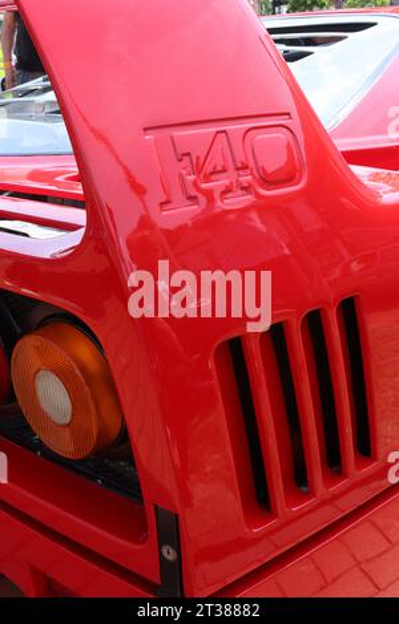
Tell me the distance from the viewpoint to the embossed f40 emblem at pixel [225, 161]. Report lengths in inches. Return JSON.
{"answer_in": 37.5}
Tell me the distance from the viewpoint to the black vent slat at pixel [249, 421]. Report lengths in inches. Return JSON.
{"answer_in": 39.3}
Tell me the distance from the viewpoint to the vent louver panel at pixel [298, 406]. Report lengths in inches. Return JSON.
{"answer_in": 39.4}
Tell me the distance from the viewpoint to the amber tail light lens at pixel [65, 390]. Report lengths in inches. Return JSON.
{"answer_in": 38.6}
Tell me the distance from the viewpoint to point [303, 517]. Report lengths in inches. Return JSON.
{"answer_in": 39.6}
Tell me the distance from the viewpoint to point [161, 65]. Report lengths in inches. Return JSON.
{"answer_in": 37.4}
